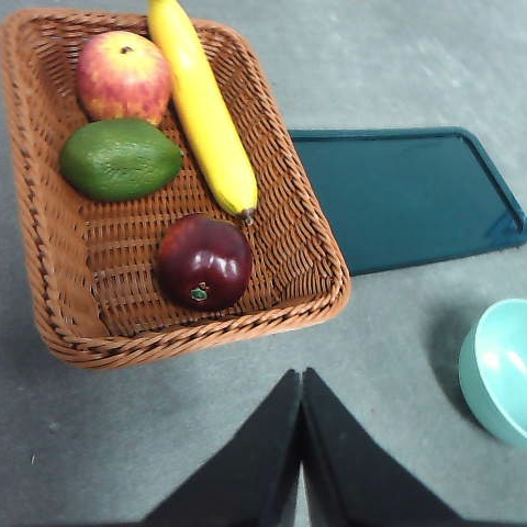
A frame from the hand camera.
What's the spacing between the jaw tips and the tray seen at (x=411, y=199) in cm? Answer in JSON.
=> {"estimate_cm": 40.7}
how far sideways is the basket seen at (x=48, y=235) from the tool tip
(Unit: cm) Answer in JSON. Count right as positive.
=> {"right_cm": -14.9}
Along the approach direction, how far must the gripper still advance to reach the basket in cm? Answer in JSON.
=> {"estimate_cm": 17.4}
